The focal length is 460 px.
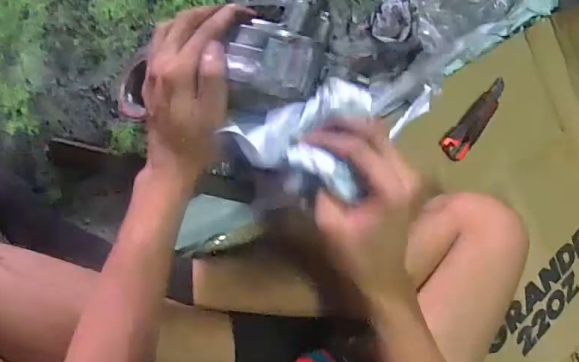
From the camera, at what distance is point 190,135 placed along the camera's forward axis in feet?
1.181

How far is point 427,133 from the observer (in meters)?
0.607

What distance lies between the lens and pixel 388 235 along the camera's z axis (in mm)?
328

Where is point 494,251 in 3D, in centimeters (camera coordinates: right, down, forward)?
(23.2, 7.9, 48.2)

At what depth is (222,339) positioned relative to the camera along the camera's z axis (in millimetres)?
430

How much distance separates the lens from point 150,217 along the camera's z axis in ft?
1.157

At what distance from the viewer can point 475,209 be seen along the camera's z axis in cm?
50.2

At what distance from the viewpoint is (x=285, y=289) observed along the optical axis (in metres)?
0.475

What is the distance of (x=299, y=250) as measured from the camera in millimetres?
517

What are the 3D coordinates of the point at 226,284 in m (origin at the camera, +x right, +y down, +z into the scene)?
(-0.067, 0.104, 0.466)

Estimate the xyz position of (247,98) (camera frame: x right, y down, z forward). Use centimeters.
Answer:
(-3.4, -6.3, 35.4)

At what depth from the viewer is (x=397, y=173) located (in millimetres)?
325
